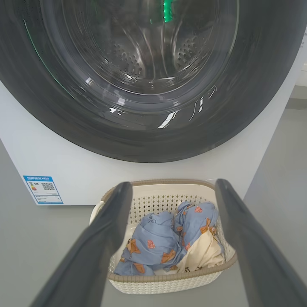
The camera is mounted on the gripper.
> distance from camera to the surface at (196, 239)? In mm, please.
437 millimetres.
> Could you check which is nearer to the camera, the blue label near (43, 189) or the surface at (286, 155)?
The blue label near (43, 189).
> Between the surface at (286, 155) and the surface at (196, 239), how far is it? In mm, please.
595 millimetres.
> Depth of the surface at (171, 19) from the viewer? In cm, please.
34.1 centimetres.
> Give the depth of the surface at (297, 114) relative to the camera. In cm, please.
108.2 centimetres.
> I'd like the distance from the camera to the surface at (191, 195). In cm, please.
53.2 centimetres.
